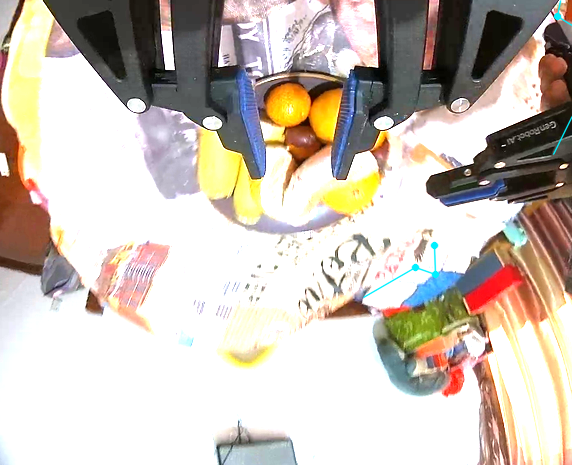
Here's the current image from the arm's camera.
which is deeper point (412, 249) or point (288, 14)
Point (412, 249).
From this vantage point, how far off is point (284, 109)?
181 mm.
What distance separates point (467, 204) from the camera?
368 mm.
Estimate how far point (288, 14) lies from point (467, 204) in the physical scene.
409 mm.
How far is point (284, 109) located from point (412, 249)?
359 mm.
